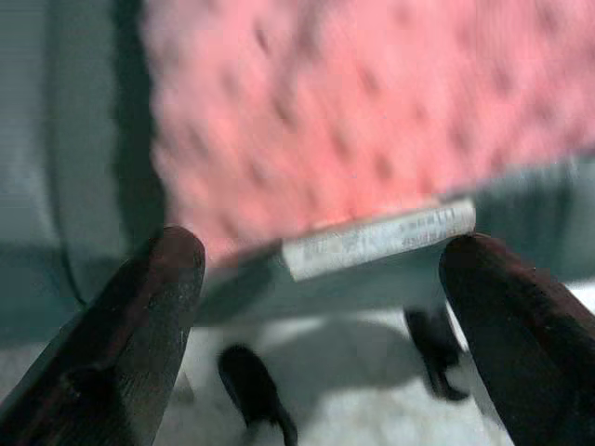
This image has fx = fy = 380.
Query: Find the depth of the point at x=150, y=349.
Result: 6.8 cm
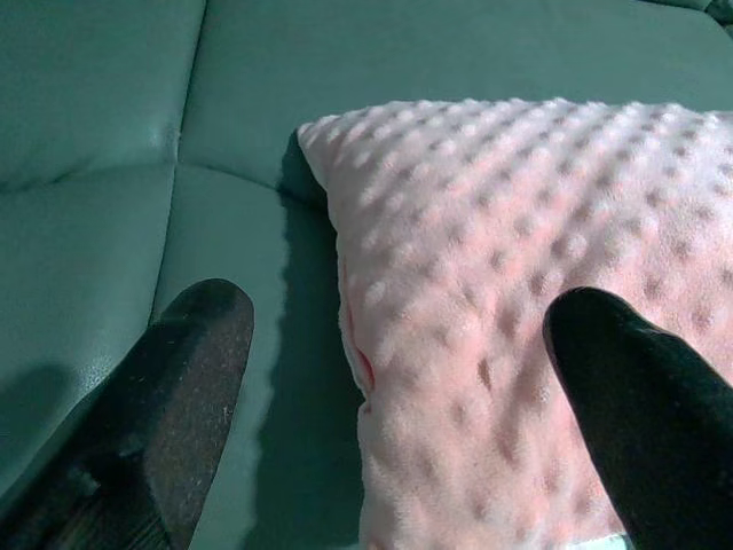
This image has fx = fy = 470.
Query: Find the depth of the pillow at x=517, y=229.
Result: 18.9 cm
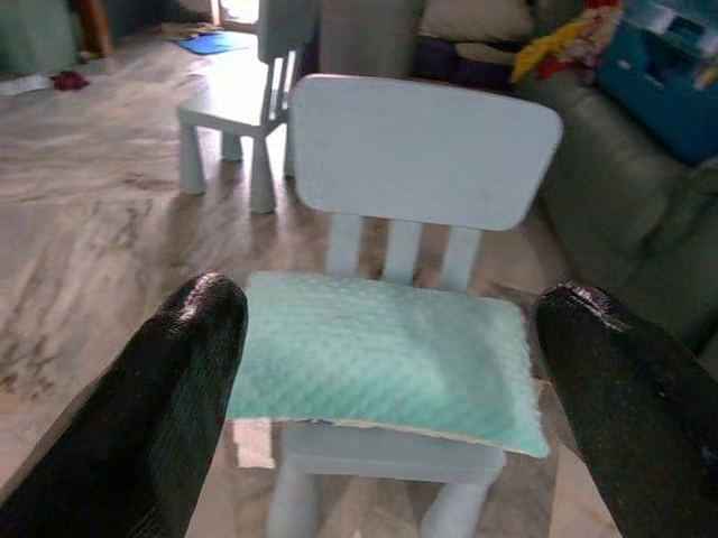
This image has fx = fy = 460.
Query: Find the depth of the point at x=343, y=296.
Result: 65.3 cm
